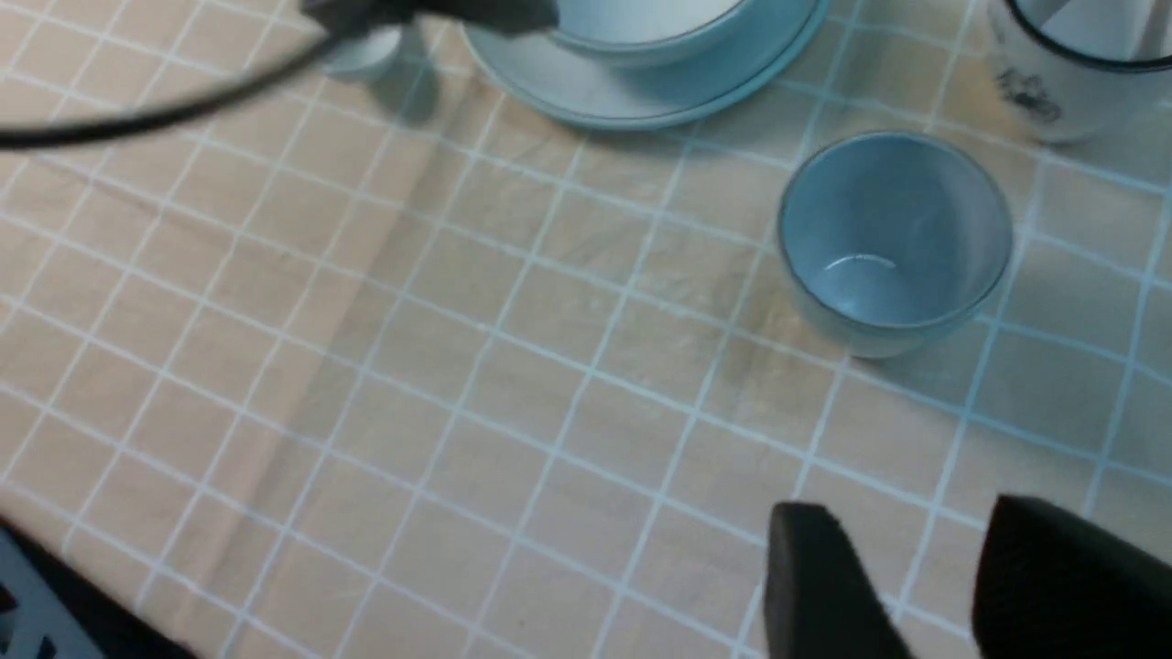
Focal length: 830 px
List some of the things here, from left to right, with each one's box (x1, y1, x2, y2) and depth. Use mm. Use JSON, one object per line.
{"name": "small white cup", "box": [323, 26, 402, 83], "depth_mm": 409}
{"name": "blue plate", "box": [465, 0, 830, 130], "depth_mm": 386}
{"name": "light blue bowl", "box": [551, 0, 761, 68], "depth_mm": 343}
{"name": "light blue bowl", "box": [777, 132, 1014, 359], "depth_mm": 331}
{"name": "small white cup", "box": [987, 0, 1172, 143], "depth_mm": 296}

